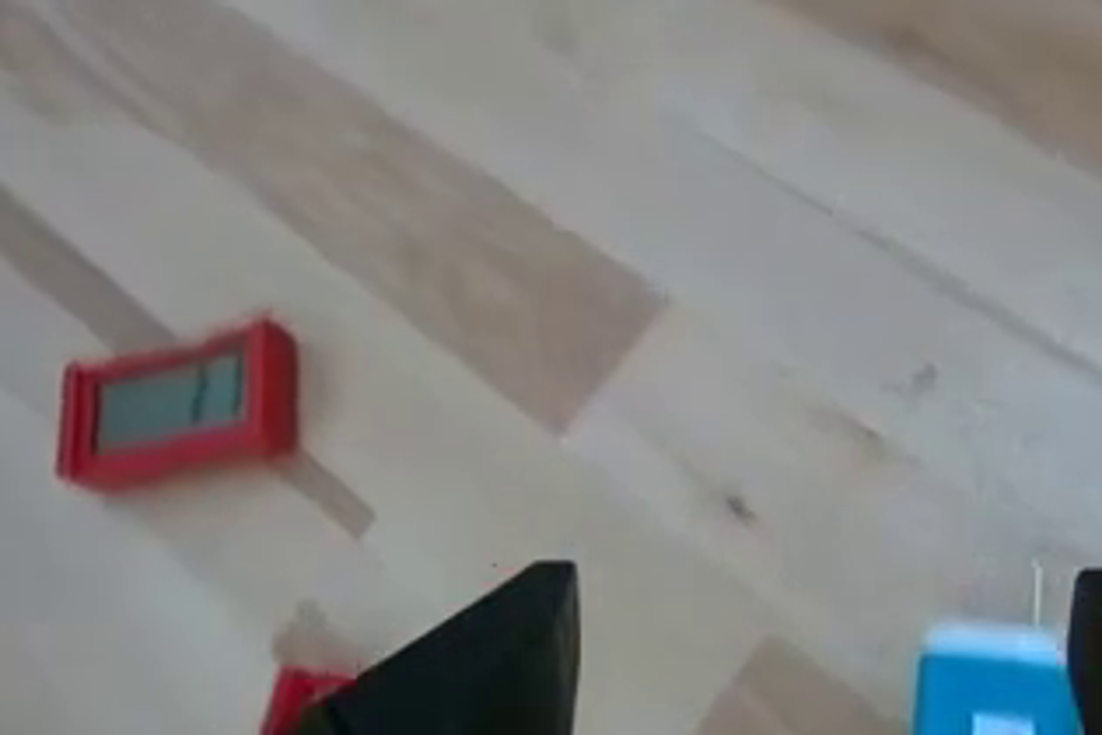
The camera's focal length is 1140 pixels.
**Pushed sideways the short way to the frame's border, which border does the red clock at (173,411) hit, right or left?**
left

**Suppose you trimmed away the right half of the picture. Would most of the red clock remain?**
yes

